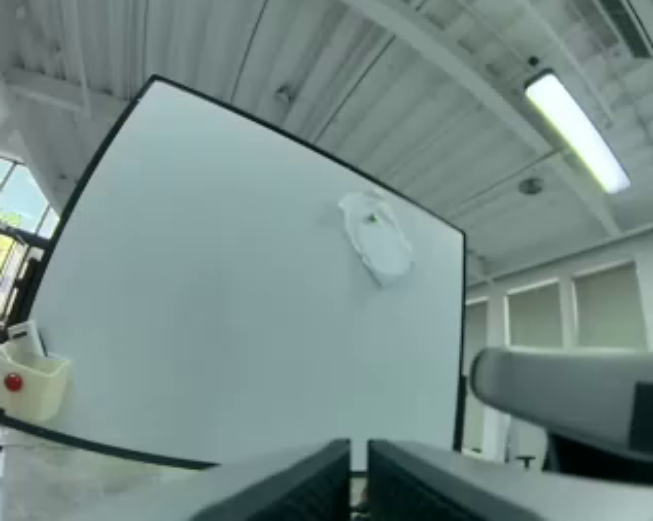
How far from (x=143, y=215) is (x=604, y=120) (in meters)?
2.347

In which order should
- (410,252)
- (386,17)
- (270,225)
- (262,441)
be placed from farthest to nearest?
(386,17) > (410,252) > (270,225) > (262,441)

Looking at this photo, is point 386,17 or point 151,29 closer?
point 386,17

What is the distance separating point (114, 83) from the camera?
1963mm

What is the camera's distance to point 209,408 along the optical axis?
0.541m

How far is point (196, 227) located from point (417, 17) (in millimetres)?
1472

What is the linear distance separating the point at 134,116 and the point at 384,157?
6.240ft

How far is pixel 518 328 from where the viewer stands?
304.4 centimetres

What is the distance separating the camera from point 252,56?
1707mm

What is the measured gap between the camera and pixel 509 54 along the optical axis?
134.8 centimetres

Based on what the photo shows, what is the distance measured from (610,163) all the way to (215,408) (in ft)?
7.428

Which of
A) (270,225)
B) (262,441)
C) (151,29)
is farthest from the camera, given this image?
(151,29)

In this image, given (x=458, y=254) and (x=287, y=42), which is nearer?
(x=458, y=254)

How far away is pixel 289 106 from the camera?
2.008 meters

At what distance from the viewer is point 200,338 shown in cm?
57.5

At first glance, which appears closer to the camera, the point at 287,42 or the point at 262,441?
the point at 262,441

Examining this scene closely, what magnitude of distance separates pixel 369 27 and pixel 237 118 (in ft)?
3.794

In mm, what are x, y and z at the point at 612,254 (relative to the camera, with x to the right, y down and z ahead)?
(2663, -120, 2258)

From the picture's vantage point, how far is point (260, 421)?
1.897ft

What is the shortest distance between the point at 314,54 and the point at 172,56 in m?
0.935

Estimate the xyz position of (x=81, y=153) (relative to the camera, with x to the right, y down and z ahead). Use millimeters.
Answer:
(-2496, -1136, 2704)

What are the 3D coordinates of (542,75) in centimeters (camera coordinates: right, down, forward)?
(98.5, -89.4, 116.4)

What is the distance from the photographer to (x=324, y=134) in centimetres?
218.6
